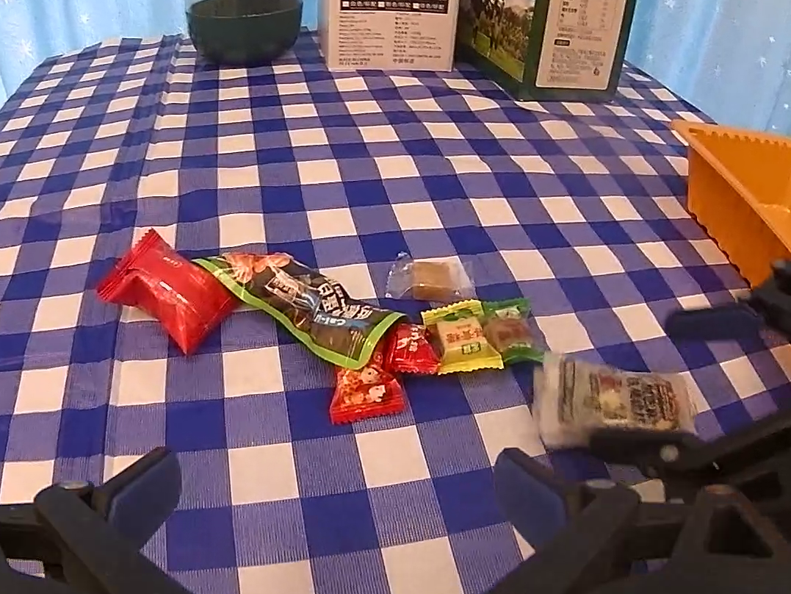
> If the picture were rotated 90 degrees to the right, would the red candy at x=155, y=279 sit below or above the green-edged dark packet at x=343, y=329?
above
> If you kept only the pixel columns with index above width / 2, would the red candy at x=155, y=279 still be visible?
no
